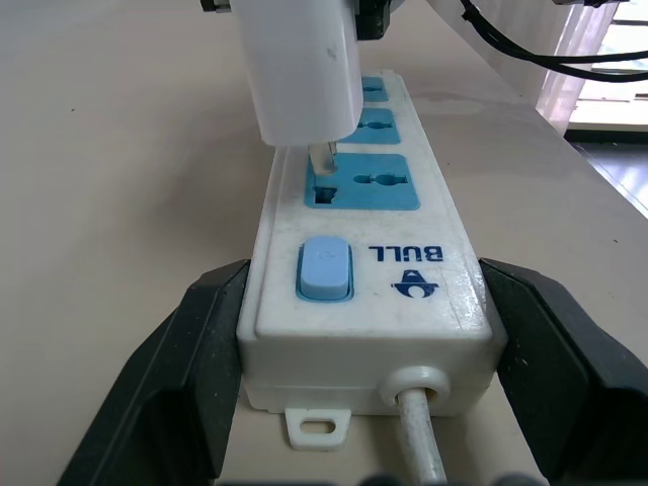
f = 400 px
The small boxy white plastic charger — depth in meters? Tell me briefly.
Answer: About 0.079m.
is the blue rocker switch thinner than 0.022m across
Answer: yes
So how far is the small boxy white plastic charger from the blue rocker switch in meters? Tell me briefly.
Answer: roughly 0.042m
